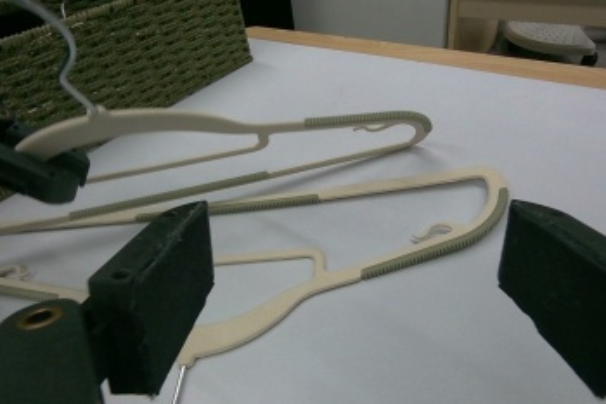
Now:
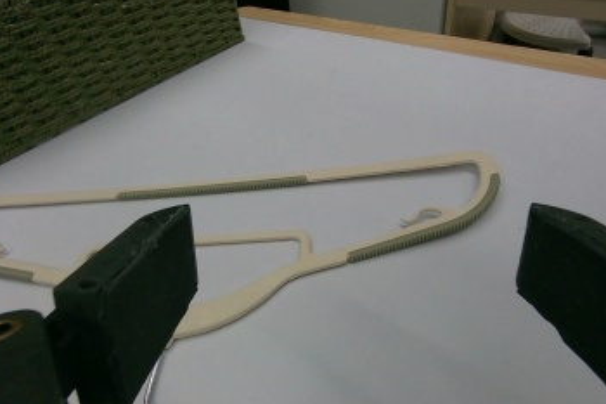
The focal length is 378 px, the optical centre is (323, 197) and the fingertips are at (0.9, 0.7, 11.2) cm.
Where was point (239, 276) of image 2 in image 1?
[256, 294]
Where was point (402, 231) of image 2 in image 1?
[414, 247]
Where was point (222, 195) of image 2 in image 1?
[236, 214]
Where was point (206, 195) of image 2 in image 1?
[221, 215]
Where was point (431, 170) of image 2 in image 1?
[441, 186]
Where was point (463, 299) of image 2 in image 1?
[476, 312]
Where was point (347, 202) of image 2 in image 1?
[358, 219]
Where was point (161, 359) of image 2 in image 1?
[183, 375]
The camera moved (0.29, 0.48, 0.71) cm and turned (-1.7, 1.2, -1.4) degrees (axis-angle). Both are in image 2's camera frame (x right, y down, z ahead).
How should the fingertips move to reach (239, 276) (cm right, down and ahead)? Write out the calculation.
In image 1: (256, 294)
Lens distortion: small
Corrected for the turn = (256, 294) rotated by (1.7, -1.2, 1.4) degrees = (246, 281)
Disparity in x = 246 − 239 = 7 px, too small to triangulate
Depth ≈ 22.3 cm
Right of the camera = (x − centre x) × depth ÷ focal length = (239 − 323) × 22.3 ÷ 378 = -5.0 cm
Down from the camera = (y − centre y) × depth ÷ focal length = (276 − 197) × 22.3 ÷ 378 = 4.7 cm
Offset = (right, down, depth) − fingertips = (-5.0, 4.7, 22.3) − (0.9, 0.7, 11.2) = (-5.9, 4.0, 11.1) cm
Between the fingers? no
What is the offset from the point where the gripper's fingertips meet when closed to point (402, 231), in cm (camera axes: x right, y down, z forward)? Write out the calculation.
In image 1: (414, 247)
Lens distortion: small
Corrected for the turn = (414, 247) rotated by (1.7, -1.2, 1.4) degrees = (404, 238)
Disparity in y = 238 − 231 = 7 px, too small to triangulate
Depth ≈ 22.7 cm
Right of the camera = (x − centre x) × depth ÷ focal length = (402 − 323) × 22.7 ÷ 378 = 4.7 cm
Down from the camera = (y − centre y) × depth ÷ focal length = (231 − 197) × 22.7 ÷ 378 = 2.0 cm
Offset = (right, down, depth) − fingertips = (4.7, 2.0, 22.7) − (0.9, 0.7, 11.2) = (3.8, 1.3, 11.5) cm
Between the fingers? no
